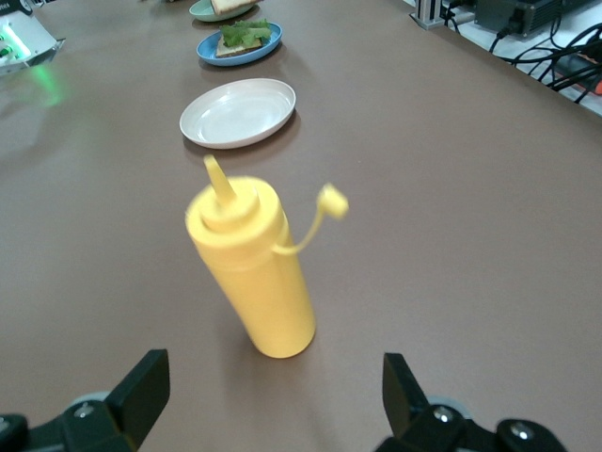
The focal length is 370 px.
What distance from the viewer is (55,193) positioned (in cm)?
57.1

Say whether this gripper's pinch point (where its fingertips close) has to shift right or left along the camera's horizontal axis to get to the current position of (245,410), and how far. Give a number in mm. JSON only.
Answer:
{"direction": "left", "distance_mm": 38}

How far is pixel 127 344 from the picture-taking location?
36.6cm

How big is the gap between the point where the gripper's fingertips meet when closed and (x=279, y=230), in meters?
0.089

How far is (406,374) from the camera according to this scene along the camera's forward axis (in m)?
0.127

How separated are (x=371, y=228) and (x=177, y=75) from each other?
0.623m

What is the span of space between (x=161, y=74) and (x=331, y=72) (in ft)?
1.314

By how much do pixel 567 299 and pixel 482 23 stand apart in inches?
25.22

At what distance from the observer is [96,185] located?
0.567 meters

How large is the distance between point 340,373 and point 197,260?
0.693 feet

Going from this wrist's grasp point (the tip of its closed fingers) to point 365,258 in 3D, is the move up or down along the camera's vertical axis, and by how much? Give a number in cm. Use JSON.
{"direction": "up", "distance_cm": 2.7}

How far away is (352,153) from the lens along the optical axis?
0.511 meters

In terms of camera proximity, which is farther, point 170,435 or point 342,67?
point 342,67

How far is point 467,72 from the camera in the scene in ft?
1.998

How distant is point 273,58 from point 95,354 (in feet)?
2.141

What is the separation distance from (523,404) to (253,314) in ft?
0.707

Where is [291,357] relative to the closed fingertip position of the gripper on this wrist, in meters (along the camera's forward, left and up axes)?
(0.166, 0.000, -0.058)

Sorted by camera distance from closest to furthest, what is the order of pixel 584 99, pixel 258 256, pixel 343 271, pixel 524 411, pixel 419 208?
pixel 258 256 → pixel 524 411 → pixel 343 271 → pixel 419 208 → pixel 584 99

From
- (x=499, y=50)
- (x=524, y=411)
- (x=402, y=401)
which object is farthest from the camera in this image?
(x=499, y=50)

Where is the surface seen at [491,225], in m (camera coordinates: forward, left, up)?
(0.389, -0.202, 0.002)

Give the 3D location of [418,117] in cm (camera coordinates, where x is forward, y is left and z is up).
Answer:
(54.5, -17.2, 16.6)

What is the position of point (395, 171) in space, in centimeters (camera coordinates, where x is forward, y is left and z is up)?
(47.1, -11.9, 7.2)

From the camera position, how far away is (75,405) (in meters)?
0.107

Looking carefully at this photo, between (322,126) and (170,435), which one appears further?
(322,126)

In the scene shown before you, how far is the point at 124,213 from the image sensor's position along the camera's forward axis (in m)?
0.508

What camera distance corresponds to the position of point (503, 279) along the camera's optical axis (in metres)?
0.345
